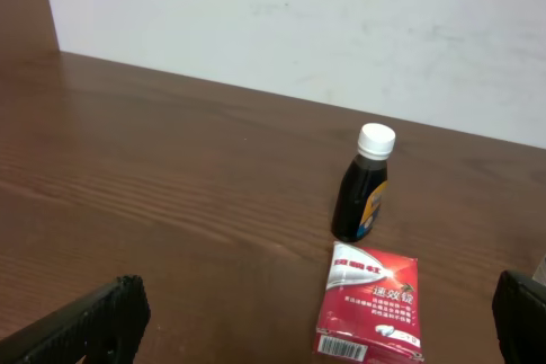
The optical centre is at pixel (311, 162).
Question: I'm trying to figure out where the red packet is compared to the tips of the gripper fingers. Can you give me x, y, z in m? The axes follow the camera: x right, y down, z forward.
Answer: (0.037, 0.072, 0.143)

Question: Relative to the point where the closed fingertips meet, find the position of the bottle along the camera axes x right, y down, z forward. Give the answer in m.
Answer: (0.045, -0.014, 0.225)

